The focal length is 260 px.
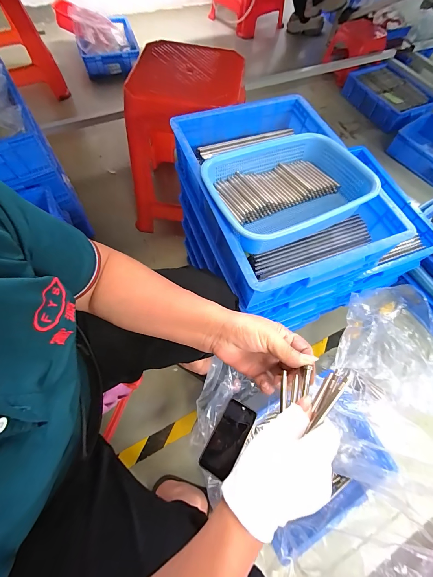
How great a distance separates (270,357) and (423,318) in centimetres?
80.0

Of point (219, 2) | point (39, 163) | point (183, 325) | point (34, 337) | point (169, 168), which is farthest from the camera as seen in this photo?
point (219, 2)

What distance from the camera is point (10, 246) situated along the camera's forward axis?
21.4 centimetres

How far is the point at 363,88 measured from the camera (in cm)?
135.8

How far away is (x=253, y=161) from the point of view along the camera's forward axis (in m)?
0.504

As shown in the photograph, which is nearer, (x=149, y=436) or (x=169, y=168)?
(x=149, y=436)

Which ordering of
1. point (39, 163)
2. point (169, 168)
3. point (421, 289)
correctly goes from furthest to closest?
1. point (169, 168)
2. point (421, 289)
3. point (39, 163)

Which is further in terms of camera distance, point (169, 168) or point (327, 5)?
point (327, 5)

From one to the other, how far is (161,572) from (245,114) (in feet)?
2.318

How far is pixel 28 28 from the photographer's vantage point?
38.06 inches

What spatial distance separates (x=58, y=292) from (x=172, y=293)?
0.443ft

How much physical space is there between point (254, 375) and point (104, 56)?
162.8cm

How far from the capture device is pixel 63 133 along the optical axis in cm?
113.7

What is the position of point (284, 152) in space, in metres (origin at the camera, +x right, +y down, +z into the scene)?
(0.137, -0.276, 0.520)

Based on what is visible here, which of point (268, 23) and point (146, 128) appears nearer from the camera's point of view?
point (146, 128)

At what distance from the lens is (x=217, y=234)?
51.3cm

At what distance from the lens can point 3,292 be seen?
7.78 inches

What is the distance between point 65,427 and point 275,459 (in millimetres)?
212

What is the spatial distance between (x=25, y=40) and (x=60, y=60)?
59.9 centimetres

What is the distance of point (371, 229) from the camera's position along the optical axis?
19.40 inches

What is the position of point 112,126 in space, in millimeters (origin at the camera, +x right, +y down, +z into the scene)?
(-459, -718, 1142)

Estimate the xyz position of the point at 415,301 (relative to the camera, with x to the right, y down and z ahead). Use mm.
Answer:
(678, 42, 890)

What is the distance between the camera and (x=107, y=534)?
0.350 metres
